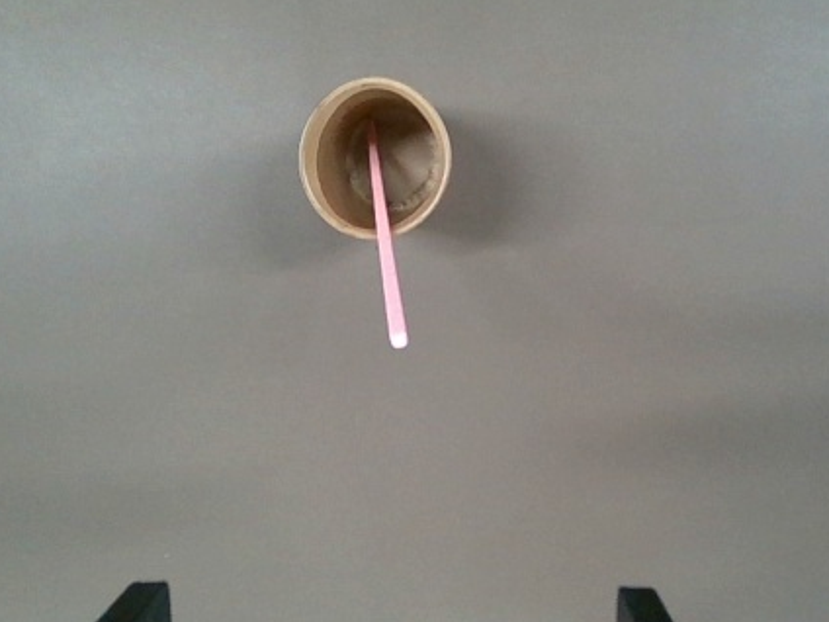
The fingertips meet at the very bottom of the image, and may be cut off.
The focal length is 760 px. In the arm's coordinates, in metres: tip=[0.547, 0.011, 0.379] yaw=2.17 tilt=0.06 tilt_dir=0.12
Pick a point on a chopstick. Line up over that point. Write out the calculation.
Chopstick: pixel (384, 247)
Going straight down, the gripper lands at: (444, 321)
Gap right in the image ≈ -0.026 m
Gap up in the image ≈ 0.063 m
Image right, in the arm's axes = (cos(yaw), sin(yaw)) = (cos(2.17), sin(2.17)) = (-0.564, 0.826)
Image up, in the arm's axes = (-sin(yaw), cos(yaw)) = (-0.826, -0.564)
Move = gap right × image right + gap up × image up = -0.026 × (-0.564, 0.826) + 0.063 × (-0.826, -0.564) = (-0.037, -0.057) m
Goal = tip + move = (0.547, 0.011) + (-0.037, -0.057) = (0.510, -0.046) m
Length of the move = √((-0.037)² + (-0.057)²) = 0.068 m
Already lined up (within 0.02 m)? 0.068 ≥ 0.02, so no
